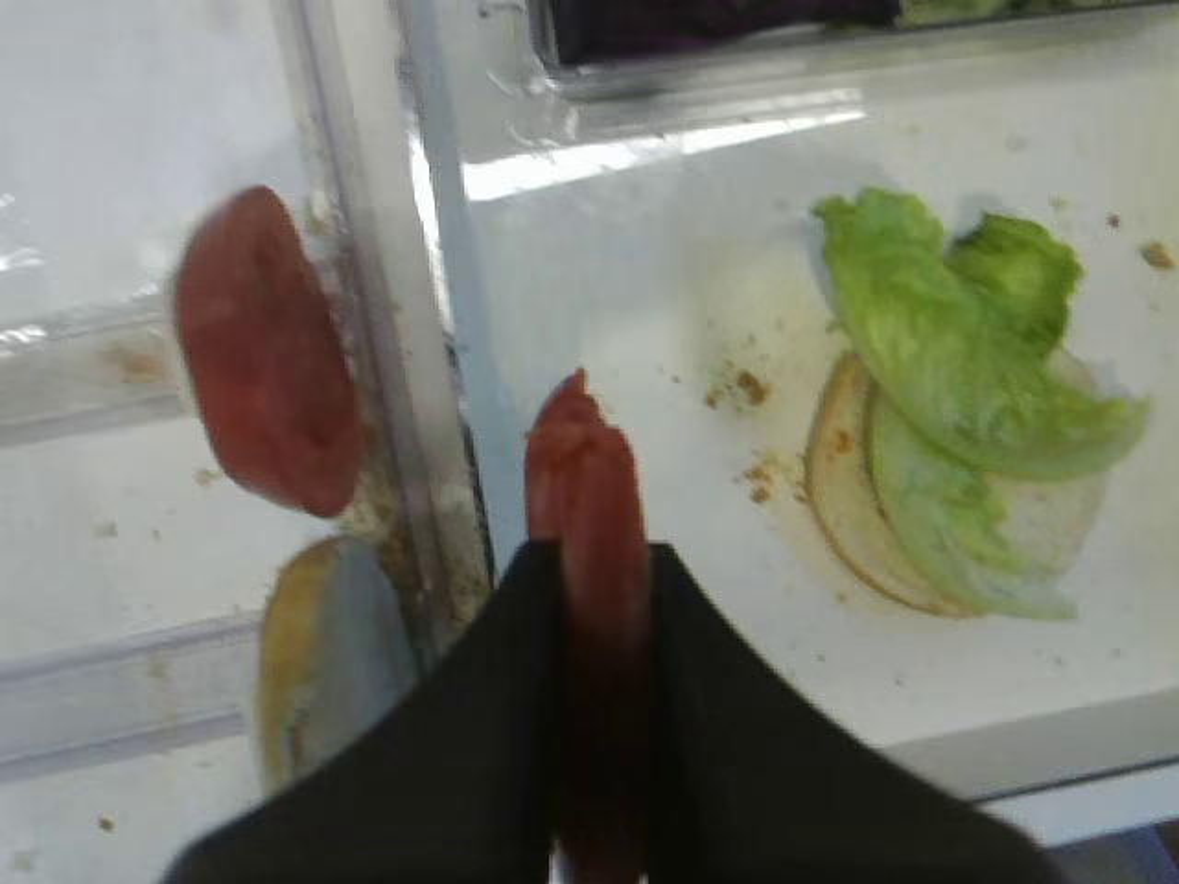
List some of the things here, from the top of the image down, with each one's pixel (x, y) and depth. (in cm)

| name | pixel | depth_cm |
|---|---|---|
| green lettuce leaf | [1012, 264] | 25.3 |
| green lettuce leaf | [962, 367] | 23.8 |
| green lettuce leaf | [945, 516] | 25.6 |
| round bread slice | [1050, 522] | 27.0 |
| round bread slice | [336, 654] | 20.5 |

